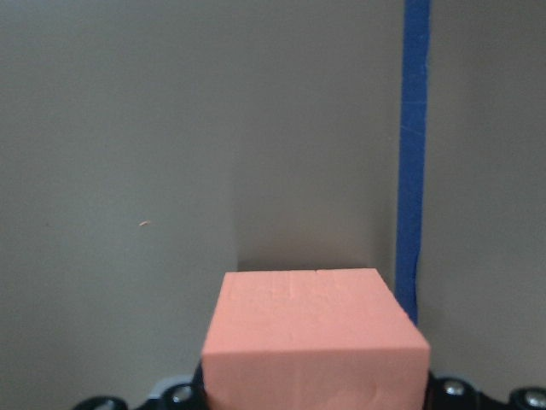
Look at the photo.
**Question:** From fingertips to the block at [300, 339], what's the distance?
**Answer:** The fingertips are 5.5 centimetres from the block at [300, 339].

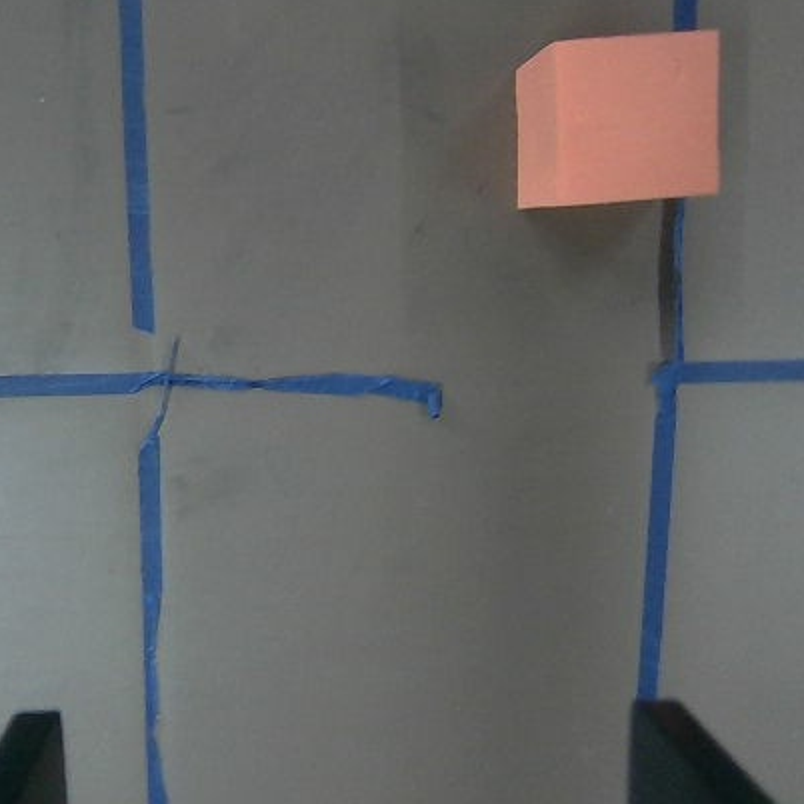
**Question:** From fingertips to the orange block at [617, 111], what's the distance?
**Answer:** The fingertips are 27.3 centimetres from the orange block at [617, 111].

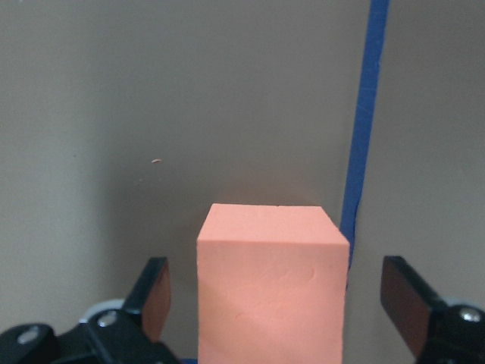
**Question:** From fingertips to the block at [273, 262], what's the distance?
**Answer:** The fingertips are 1.6 centimetres from the block at [273, 262].

